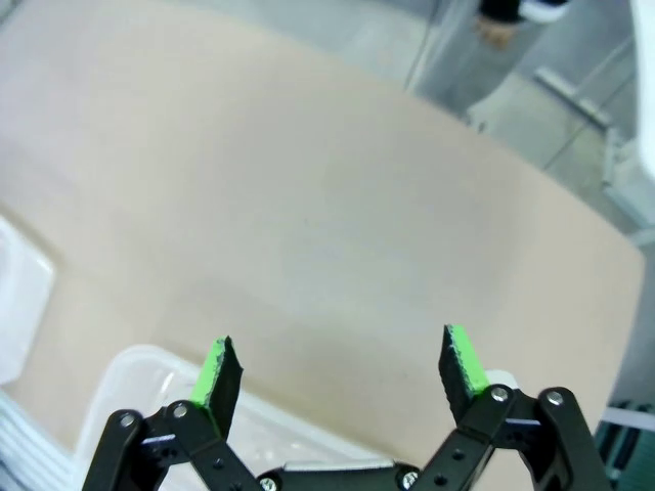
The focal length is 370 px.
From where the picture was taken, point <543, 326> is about 38.7 cm away.
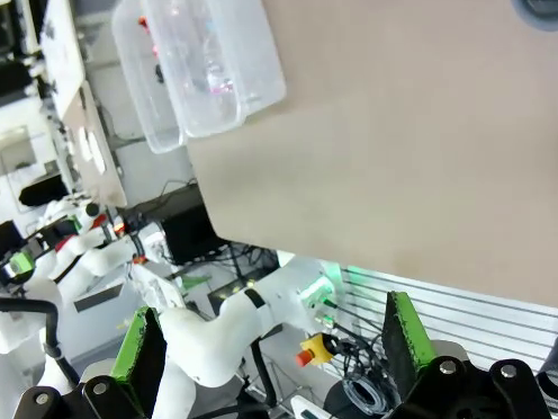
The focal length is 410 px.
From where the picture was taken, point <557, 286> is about 36.5 cm away.
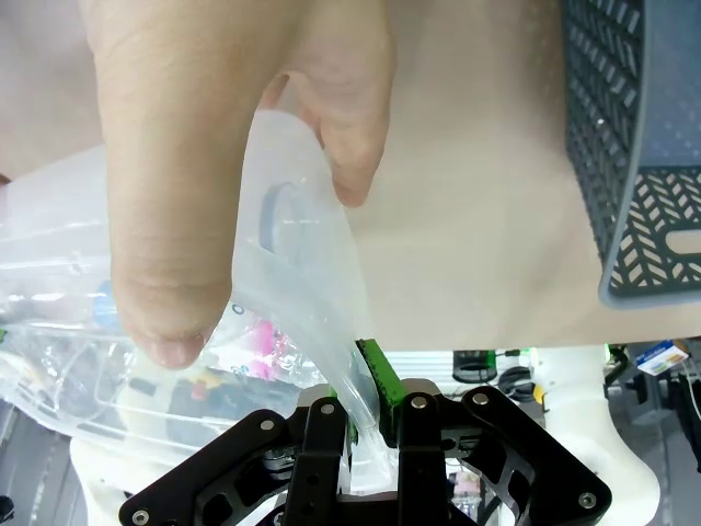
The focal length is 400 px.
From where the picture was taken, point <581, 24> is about 15.8 cm away.
